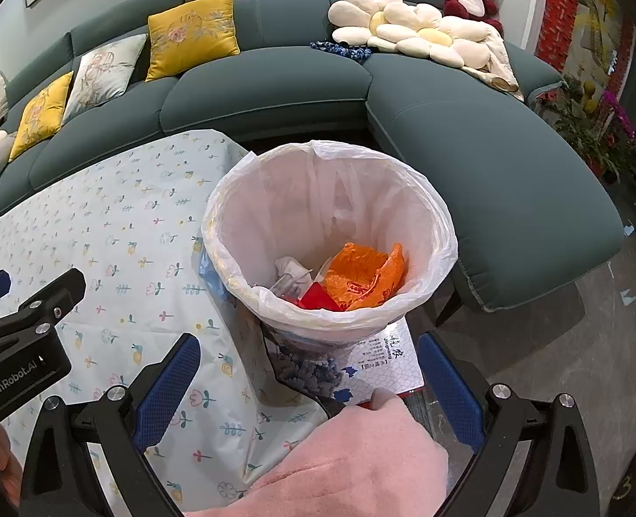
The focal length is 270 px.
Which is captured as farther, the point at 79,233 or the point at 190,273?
the point at 79,233

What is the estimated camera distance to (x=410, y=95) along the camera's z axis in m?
0.62

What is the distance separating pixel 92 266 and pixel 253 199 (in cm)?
23.9

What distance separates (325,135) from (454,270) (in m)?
0.82

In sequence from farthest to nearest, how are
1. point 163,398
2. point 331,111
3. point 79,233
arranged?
1. point 331,111
2. point 79,233
3. point 163,398

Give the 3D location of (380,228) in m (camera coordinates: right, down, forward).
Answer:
(0.092, -0.044, 0.389)

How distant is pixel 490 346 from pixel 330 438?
27.43 inches

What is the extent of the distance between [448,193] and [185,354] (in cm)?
51.4

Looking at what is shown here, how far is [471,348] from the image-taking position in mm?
653

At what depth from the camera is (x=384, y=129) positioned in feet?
2.20

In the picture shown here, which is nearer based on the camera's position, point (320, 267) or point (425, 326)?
point (320, 267)

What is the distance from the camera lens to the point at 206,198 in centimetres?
31.7

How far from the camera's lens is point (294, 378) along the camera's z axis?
1.385 feet

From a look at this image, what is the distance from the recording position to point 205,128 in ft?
2.43

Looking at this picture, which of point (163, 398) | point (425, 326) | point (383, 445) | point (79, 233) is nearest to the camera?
point (163, 398)

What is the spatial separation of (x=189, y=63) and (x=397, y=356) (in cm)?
125.1

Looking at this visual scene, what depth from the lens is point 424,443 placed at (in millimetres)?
164

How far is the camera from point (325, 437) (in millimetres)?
189

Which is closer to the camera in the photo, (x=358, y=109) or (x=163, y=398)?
(x=163, y=398)

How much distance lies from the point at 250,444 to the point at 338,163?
0.34 meters

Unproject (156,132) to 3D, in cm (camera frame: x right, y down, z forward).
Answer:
(-52.9, -41.9, 70.0)

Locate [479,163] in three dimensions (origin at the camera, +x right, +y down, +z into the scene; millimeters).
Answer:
(340, -197, 467)

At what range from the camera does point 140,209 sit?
0.32m
